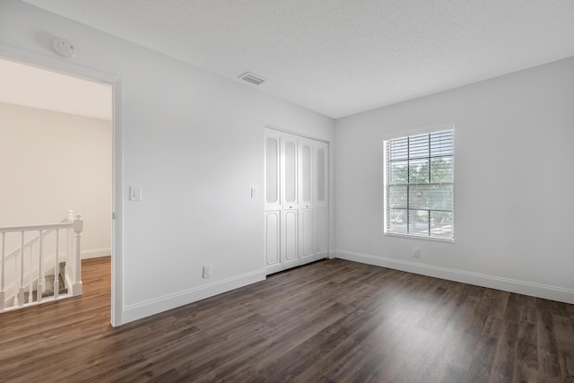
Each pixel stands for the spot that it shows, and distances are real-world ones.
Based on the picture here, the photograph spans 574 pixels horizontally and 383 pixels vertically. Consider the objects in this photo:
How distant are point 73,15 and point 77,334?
2.72m

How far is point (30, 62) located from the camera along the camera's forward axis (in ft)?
6.64

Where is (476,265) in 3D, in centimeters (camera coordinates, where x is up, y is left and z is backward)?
(-98, -253, -342)

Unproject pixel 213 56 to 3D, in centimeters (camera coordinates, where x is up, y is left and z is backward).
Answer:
(147, 81, -279)

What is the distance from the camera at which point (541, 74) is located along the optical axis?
2.98 metres

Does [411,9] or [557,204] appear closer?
[411,9]

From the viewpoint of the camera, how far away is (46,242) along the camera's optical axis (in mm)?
4656

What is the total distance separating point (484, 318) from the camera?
2484mm

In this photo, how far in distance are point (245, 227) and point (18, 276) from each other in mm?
4166

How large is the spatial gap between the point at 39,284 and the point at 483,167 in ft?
18.5

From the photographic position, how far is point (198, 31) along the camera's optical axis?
2365 mm

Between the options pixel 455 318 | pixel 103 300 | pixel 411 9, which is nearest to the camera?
pixel 411 9

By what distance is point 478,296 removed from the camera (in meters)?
3.03

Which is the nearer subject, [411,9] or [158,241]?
[411,9]

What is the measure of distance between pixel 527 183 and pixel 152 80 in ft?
14.5

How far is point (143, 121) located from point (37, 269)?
13.0ft

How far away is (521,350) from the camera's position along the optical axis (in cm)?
199

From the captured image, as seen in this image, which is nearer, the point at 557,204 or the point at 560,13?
the point at 560,13

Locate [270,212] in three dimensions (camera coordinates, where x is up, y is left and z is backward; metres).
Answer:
(-0.32, 0.26, -3.95)

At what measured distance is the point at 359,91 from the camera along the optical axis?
3.71 meters

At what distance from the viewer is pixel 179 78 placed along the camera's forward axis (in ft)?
9.33

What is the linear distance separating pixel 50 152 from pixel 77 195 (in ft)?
2.89

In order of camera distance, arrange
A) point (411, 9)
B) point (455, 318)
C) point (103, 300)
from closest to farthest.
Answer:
point (411, 9)
point (455, 318)
point (103, 300)
